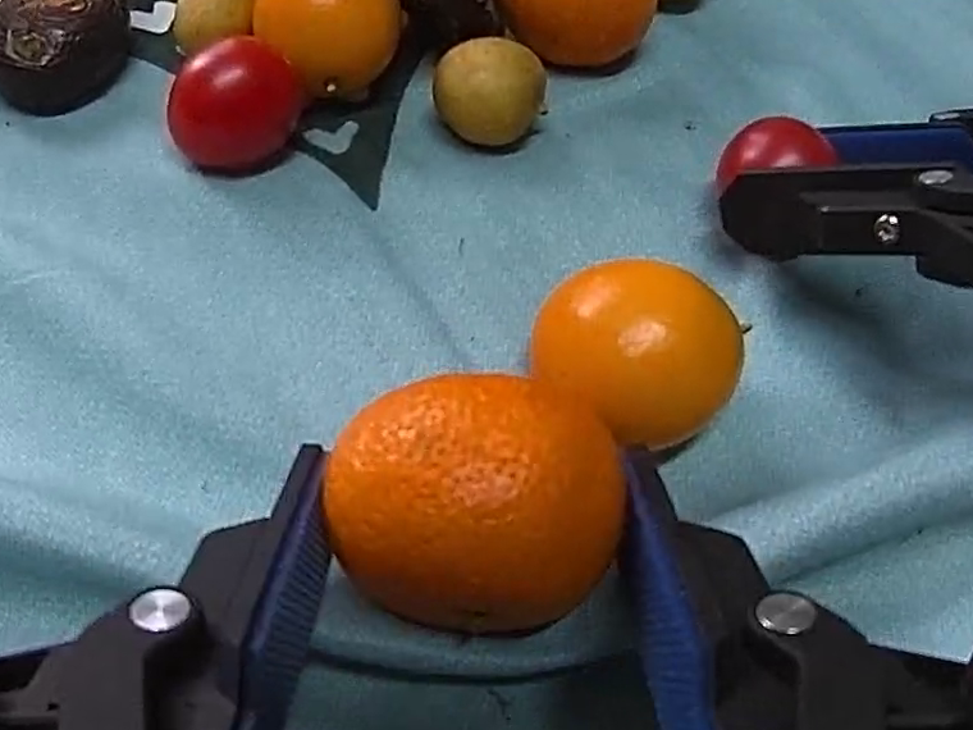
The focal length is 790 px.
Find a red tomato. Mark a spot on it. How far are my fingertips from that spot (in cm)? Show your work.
Where the fingertips would meet: pixel (468, 466), depth: about 13.1 cm
Red tomato: pixel (231, 110), depth: about 16.2 cm
Forward = object depth - fingertip depth = 16.2 - 13.1 = 3.1 cm
Right of the fingertips: about -5.1 cm
Down from the fingertips: about -6.7 cm
Distance = sqrt(forward^2 + right^2 + down^2) = sqrt(3.1^2 + (-5.1)^2 + (-6.7)^2) = 9.0 cm
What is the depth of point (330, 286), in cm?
15.8
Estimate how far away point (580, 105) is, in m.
0.203
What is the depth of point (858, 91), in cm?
22.1
